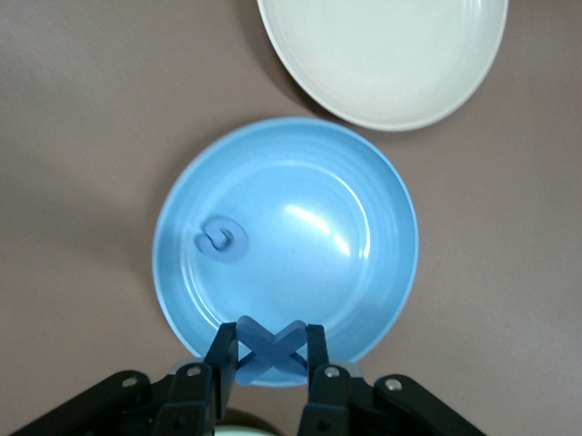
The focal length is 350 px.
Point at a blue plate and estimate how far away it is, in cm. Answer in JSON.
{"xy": [287, 222], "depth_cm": 27.0}
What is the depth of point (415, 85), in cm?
27.8
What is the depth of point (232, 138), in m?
0.225
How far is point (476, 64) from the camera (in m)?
0.276
